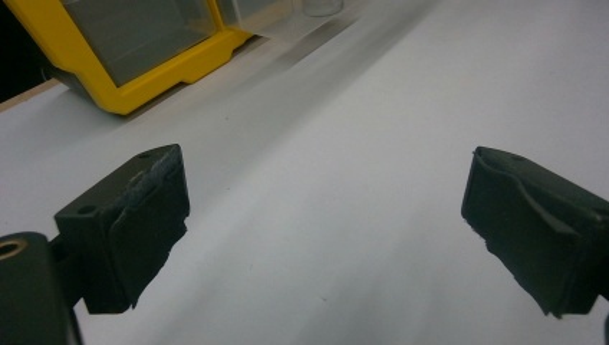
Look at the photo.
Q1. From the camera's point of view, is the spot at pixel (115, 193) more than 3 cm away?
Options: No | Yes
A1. Yes

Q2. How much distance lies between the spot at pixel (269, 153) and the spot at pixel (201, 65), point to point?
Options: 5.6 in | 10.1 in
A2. 5.6 in

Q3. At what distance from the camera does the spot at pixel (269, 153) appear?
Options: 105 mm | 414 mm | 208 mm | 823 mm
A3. 208 mm

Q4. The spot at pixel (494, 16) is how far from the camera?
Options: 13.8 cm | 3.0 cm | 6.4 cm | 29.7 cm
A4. 29.7 cm

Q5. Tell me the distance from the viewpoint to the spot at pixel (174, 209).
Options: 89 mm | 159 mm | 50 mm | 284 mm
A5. 89 mm

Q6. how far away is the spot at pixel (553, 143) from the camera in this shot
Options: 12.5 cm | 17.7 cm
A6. 17.7 cm

